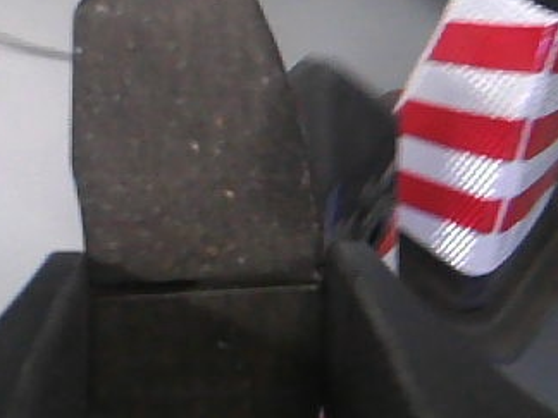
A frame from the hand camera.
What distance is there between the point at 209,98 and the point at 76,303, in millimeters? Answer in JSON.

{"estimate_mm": 34}

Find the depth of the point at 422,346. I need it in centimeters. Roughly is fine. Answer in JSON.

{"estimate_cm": 10}

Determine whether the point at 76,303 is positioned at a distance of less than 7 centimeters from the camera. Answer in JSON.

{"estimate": false}

